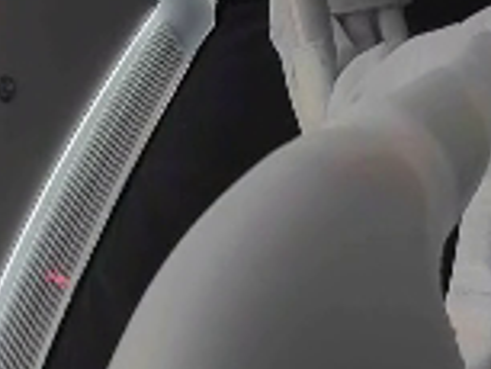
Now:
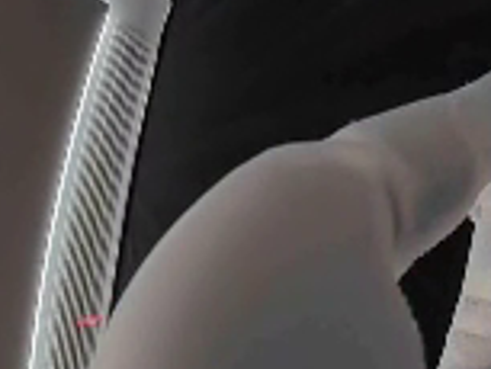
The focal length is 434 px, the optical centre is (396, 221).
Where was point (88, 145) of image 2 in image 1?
[104, 119]
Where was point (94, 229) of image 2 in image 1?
[89, 197]
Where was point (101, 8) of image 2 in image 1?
[151, 0]
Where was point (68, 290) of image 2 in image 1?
[50, 241]
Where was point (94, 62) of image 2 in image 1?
[131, 47]
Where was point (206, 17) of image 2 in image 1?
[244, 54]
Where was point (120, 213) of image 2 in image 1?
[116, 193]
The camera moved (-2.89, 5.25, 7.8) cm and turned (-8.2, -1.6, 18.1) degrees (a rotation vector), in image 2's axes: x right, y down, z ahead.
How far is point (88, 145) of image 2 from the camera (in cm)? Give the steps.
Same point in image 1: (104, 119)
Lens distortion: too large to triangulate
Estimated depth: about 111.7 cm
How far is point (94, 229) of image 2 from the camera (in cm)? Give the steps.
Same point in image 1: (89, 197)
Lens distortion: too large to triangulate
Estimated depth: about 111.2 cm
